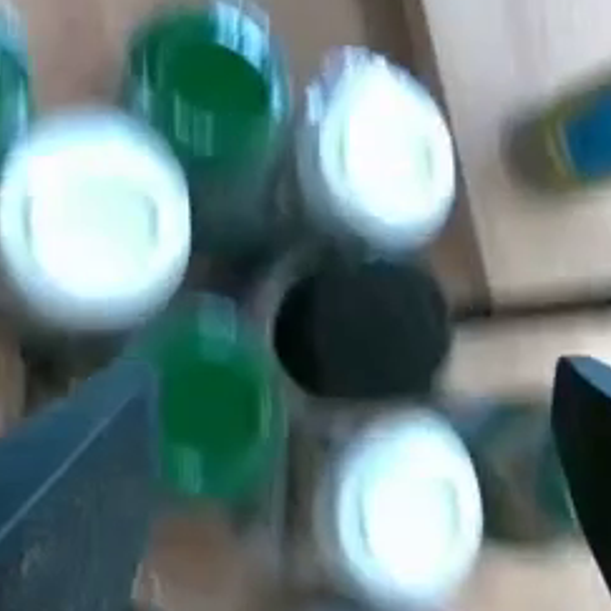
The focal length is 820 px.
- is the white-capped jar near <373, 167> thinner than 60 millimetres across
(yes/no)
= Yes.
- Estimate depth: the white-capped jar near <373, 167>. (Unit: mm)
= 220
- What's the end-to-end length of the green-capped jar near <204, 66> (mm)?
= 68
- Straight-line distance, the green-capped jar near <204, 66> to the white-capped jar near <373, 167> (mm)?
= 52
